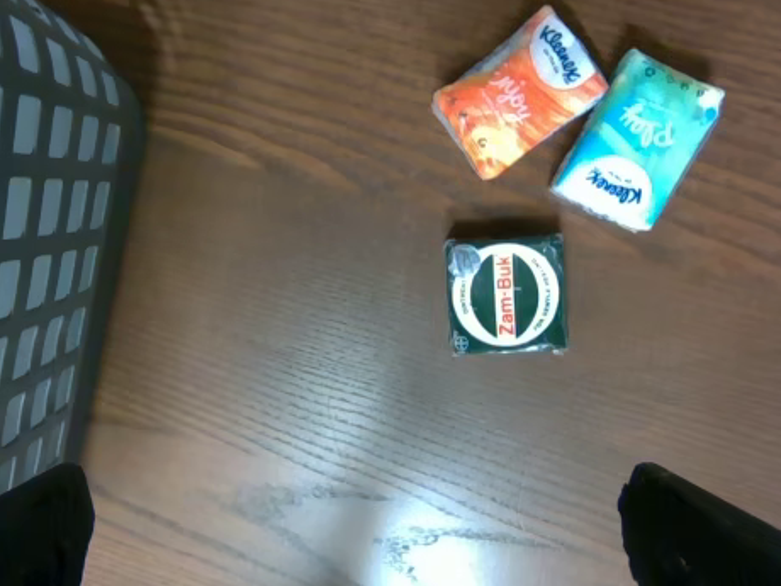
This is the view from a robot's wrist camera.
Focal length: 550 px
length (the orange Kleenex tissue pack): 7 cm
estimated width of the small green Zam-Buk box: 6 cm
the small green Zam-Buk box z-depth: 29 cm
